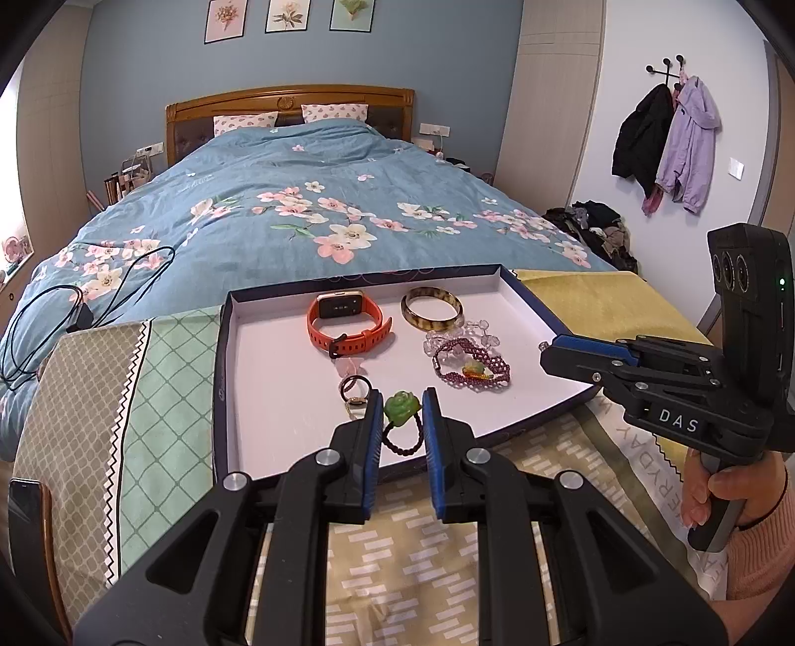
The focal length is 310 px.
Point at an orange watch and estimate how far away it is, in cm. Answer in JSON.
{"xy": [338, 303], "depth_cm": 27.2}
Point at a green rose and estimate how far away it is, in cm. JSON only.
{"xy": [401, 407], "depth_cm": 12.6}
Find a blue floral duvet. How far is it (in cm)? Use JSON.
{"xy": [329, 198], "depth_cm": 74.8}
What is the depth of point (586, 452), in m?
0.193
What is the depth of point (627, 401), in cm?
11.0
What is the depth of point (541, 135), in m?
1.801
